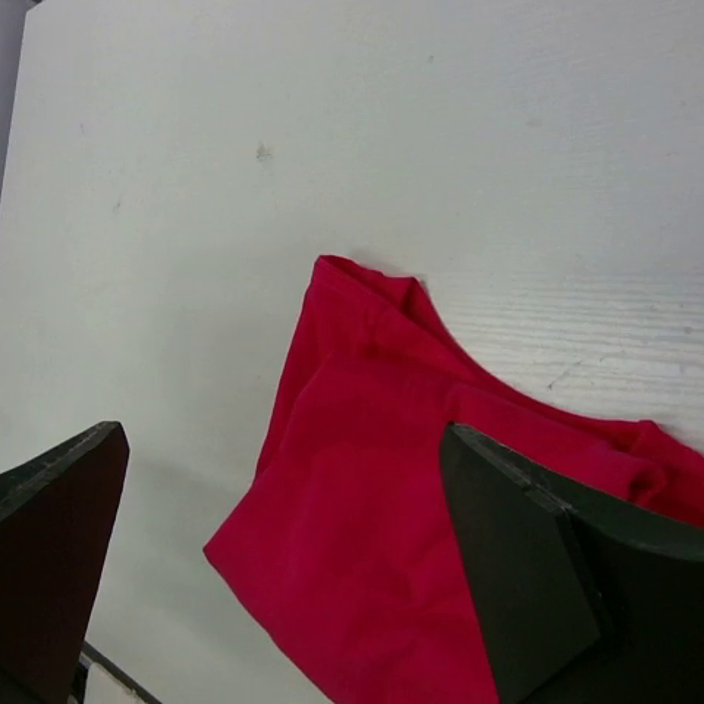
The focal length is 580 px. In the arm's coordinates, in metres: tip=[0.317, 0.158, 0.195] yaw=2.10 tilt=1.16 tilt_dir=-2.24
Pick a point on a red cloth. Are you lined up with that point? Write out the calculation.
Red cloth: pixel (335, 550)
Spot straight below the gripper: (529, 437)
Gap right in the picture ≈ -0.103 m
Gap up in the picture ≈ -0.063 m
Picture right, in the arm's axes = (cos(yaw), sin(yaw)) = (cos(2.10), sin(2.10)) = (-0.505, 0.863)
Picture up, in the arm's axes = (-sin(yaw), cos(yaw)) = (-0.863, -0.505)
Move = gap right × picture right + gap up × picture up = -0.103 × (-0.505, 0.863) + (-0.063) × (-0.863, -0.505) = (0.106, -0.057) m
Target = tip + move = (0.317, 0.158) + (0.106, -0.057) = (0.423, 0.101) m
Distance to move = √(0.106² + (-0.057)²) = 0.120 m
Lined up (within 0.02 m)? 0.120 ≥ 0.02, so no
